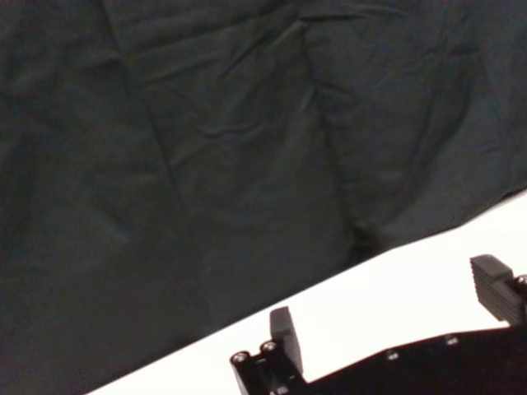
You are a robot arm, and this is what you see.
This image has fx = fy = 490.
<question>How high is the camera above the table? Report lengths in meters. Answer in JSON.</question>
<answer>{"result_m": 0.214}</answer>
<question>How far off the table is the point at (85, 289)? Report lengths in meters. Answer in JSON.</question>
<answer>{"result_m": 0.097}</answer>
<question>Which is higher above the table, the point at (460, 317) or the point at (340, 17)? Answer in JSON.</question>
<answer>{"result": "point at (340, 17)"}</answer>
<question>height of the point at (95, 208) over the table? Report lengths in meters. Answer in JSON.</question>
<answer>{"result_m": 0.157}</answer>
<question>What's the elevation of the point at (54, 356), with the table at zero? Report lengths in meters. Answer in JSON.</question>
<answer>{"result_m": 0.052}</answer>
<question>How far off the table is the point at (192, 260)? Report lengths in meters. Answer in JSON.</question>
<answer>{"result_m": 0.081}</answer>
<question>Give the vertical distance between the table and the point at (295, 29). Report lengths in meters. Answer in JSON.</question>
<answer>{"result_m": 0.245}</answer>
